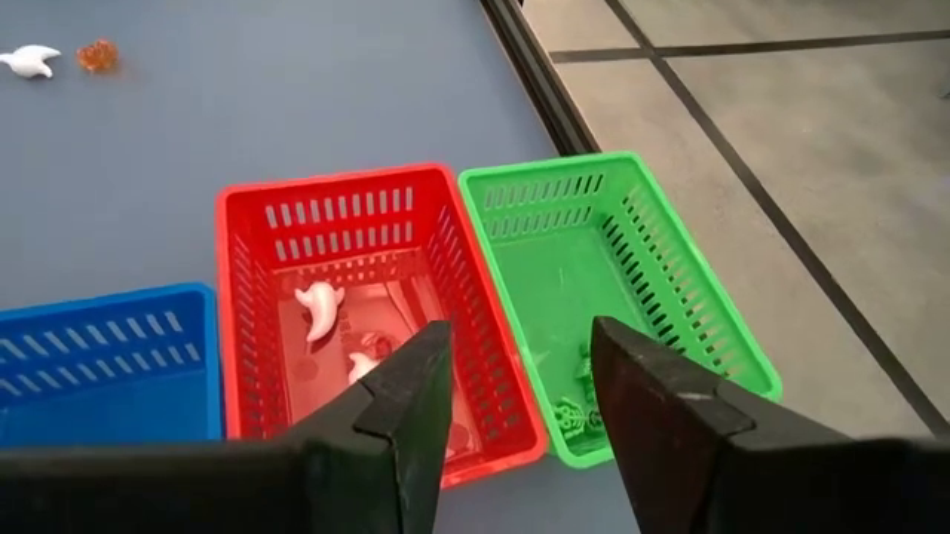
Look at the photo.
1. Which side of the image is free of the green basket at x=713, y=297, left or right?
left
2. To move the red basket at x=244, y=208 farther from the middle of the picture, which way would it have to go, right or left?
left
